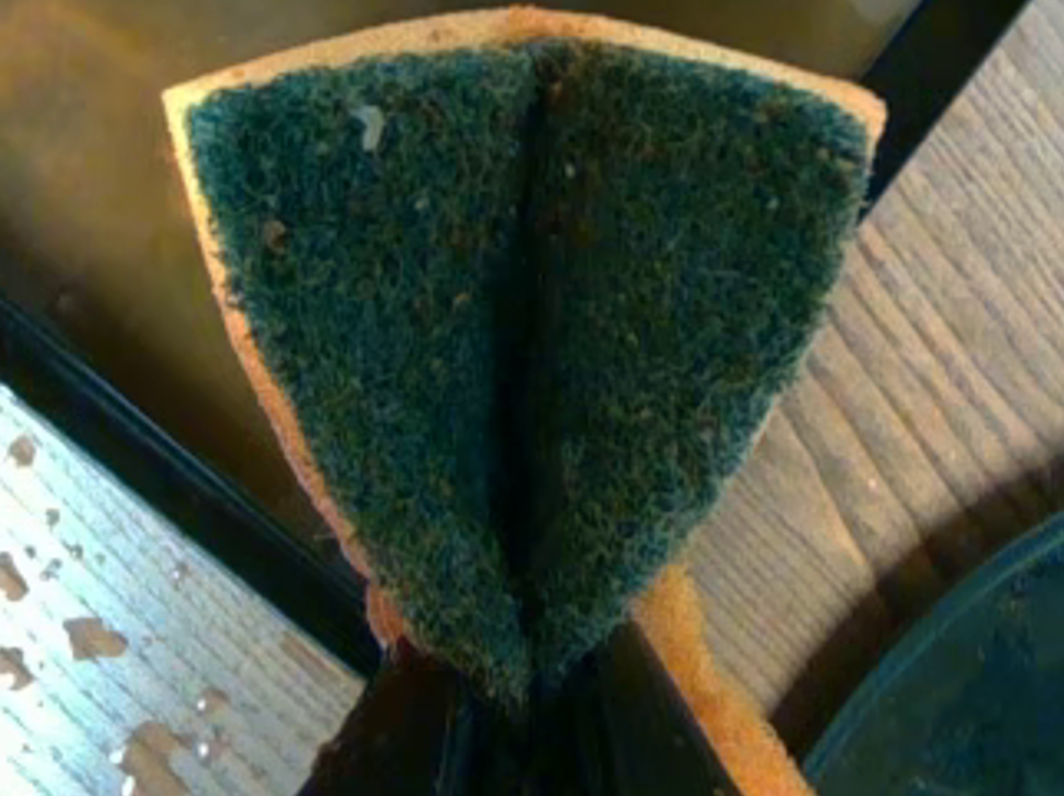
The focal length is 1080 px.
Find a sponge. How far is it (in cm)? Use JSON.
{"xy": [527, 196], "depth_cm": 8.2}
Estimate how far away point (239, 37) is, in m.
0.235
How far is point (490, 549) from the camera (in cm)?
7.6
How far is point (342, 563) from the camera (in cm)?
24.1
